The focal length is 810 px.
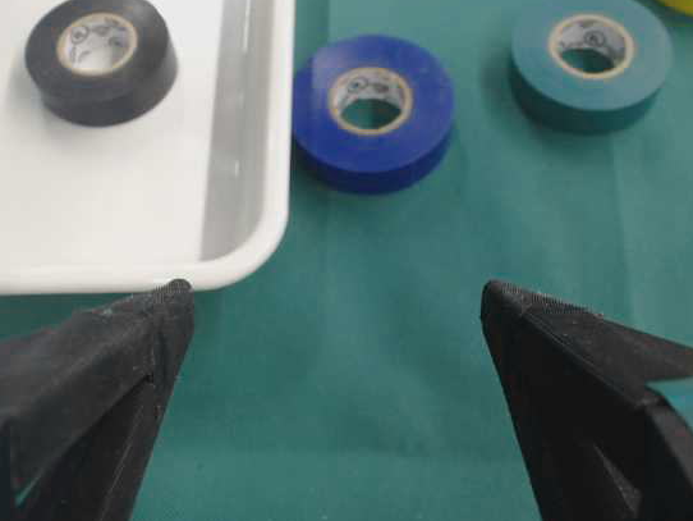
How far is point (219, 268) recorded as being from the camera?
0.294 meters

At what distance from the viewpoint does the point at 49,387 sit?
0.099m

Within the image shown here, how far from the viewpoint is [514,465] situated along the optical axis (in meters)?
0.300

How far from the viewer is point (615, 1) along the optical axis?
37.9 cm

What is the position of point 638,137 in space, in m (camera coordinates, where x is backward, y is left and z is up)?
(-0.365, -0.130, 0.055)

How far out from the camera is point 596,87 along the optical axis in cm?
35.7

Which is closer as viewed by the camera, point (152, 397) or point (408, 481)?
point (152, 397)

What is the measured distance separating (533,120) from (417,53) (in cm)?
6.1

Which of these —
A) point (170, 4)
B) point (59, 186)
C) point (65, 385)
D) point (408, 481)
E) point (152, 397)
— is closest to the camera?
point (65, 385)

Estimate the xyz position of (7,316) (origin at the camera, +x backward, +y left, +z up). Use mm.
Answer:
(-335, 141, -23)

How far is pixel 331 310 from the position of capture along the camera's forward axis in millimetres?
331

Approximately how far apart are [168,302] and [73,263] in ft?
0.707

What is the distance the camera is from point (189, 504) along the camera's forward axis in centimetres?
29.7

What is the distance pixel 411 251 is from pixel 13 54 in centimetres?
22.2

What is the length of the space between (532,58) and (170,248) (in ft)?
0.593

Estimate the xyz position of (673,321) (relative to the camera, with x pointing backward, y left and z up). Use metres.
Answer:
(-0.324, -0.129, -0.024)

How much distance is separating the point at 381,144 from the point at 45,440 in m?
0.266

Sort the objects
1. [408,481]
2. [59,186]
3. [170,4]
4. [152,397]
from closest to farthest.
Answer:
1. [152,397]
2. [408,481]
3. [59,186]
4. [170,4]

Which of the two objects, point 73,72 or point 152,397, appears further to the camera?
point 73,72

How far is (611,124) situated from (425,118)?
83 mm

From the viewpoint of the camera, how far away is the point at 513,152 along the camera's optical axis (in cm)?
36.4

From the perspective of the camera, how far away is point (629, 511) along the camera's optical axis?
124mm

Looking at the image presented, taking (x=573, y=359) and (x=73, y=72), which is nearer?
(x=573, y=359)
